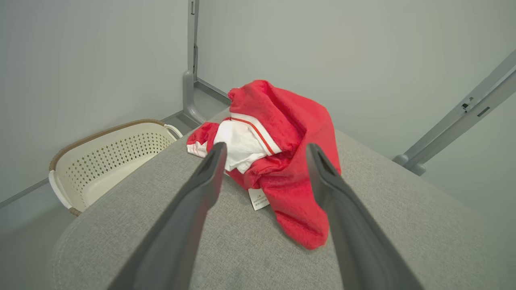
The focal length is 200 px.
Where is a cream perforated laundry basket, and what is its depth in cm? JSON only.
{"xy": [109, 161], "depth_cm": 58.2}
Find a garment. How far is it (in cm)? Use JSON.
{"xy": [290, 161], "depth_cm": 22.4}
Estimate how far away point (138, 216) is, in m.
0.235
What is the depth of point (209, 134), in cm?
31.0
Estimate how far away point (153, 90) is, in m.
0.620
